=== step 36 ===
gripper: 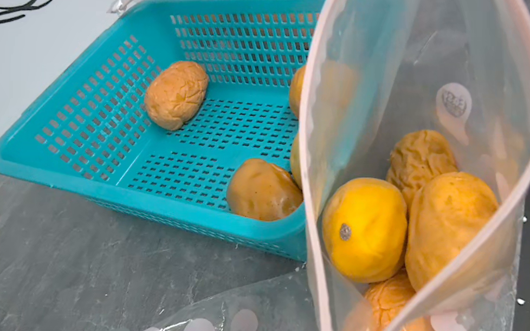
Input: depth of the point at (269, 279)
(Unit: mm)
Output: 318
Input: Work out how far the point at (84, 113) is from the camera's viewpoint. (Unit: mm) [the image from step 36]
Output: 462
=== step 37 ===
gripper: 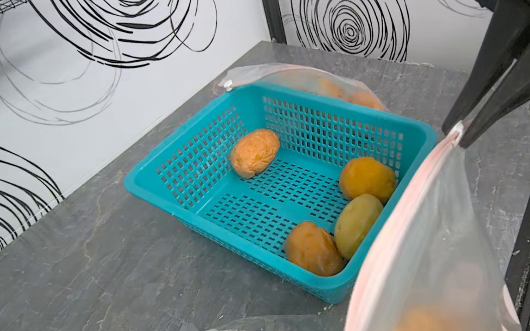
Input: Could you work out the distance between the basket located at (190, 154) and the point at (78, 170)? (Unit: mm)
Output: 267
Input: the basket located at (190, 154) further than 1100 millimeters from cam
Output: no
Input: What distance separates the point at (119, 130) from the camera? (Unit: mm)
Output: 779
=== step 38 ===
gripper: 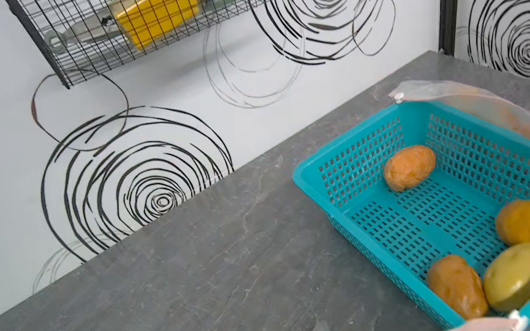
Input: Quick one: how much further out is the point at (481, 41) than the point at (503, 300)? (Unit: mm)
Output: 499
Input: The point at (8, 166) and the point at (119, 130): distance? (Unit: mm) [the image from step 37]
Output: 181
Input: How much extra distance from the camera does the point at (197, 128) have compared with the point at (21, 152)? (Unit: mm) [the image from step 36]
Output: 79
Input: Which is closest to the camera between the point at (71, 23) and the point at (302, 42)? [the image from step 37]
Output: point at (71, 23)
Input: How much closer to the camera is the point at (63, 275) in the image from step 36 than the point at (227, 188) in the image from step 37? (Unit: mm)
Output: 197
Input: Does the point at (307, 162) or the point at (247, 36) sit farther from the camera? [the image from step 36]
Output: point at (247, 36)
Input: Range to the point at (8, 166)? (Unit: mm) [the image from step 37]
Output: 663
